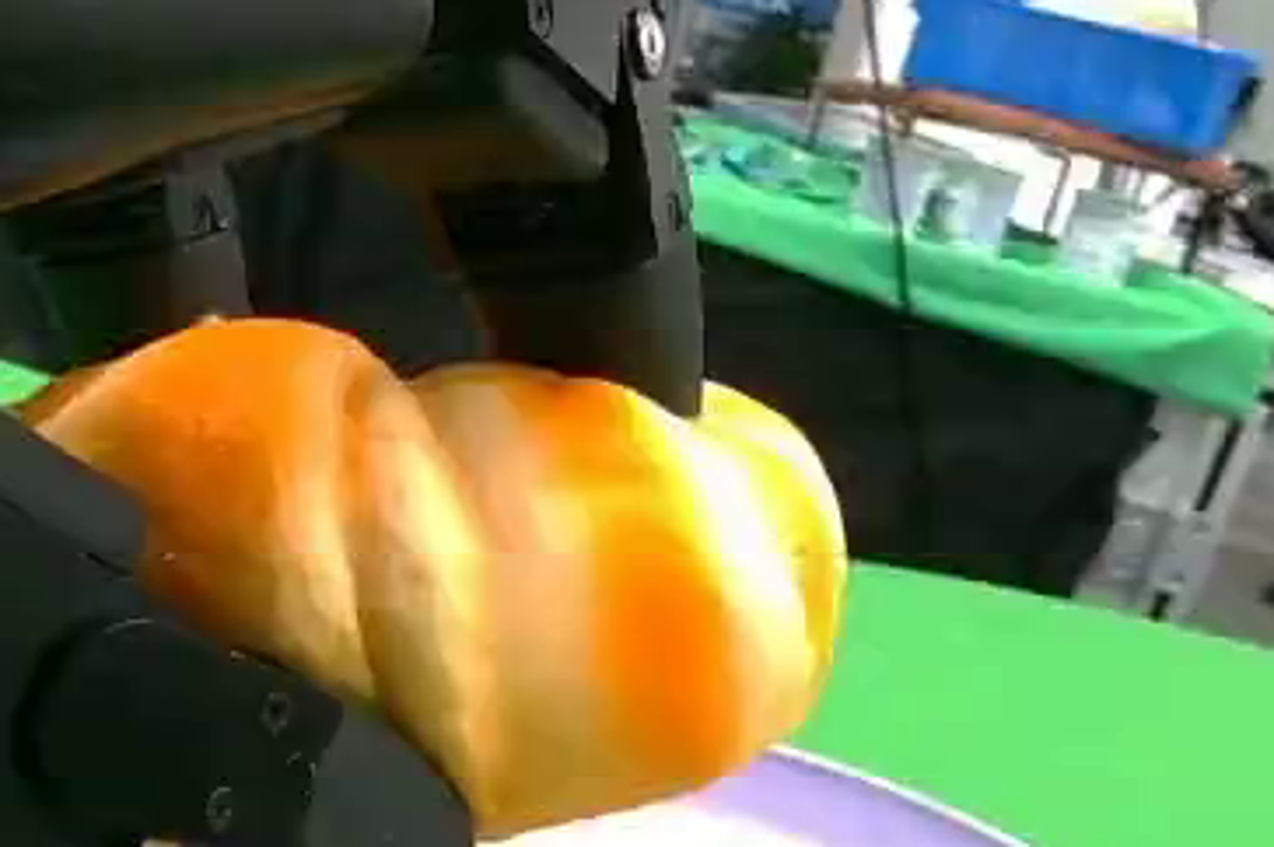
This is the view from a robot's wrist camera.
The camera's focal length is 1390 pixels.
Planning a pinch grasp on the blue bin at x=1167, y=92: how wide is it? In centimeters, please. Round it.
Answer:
approx. 6 centimeters
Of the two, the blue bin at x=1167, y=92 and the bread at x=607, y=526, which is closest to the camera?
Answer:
the bread
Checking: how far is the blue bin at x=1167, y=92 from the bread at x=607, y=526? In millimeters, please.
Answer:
approx. 983 millimeters
